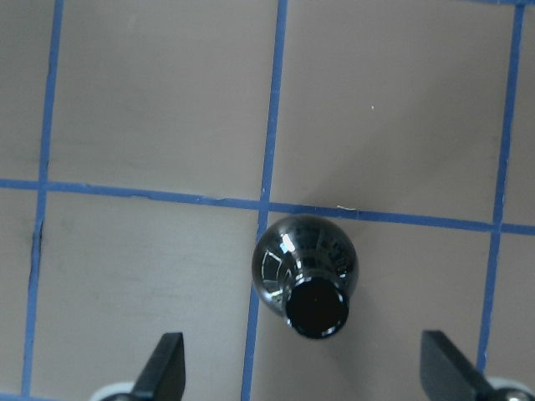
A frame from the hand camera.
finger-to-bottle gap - 90 millimetres
